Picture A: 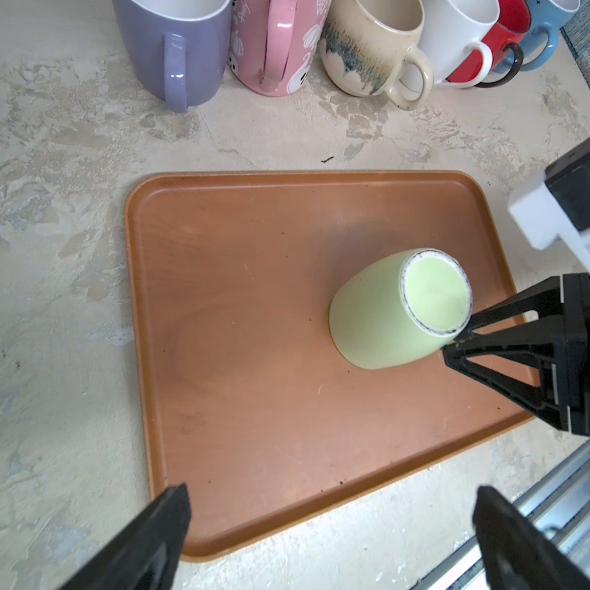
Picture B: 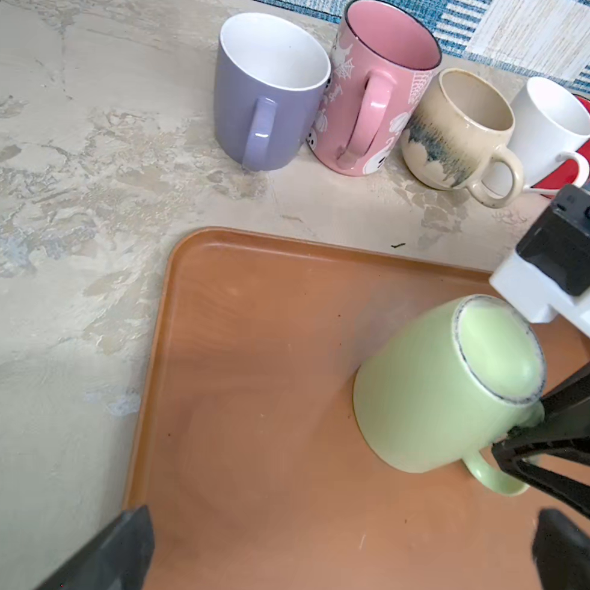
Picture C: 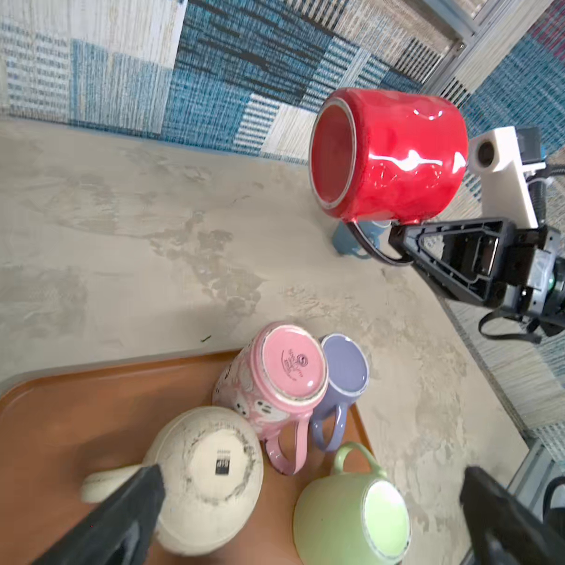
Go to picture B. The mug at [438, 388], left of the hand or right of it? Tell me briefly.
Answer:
right
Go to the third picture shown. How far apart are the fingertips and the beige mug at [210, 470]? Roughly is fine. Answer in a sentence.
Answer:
Distance is 191 millimeters.
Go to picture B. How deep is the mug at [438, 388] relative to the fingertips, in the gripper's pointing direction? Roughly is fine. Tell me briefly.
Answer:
About 96 millimeters along the axis.
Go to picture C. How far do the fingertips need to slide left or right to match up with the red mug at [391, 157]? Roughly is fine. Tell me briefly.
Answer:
52 millimeters right, more or less.
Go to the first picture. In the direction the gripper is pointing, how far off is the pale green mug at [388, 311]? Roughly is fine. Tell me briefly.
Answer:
Approx. 130 millimeters.
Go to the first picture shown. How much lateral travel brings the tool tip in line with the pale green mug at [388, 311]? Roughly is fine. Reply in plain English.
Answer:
41 millimeters right to line up with the pale green mug at [388, 311].
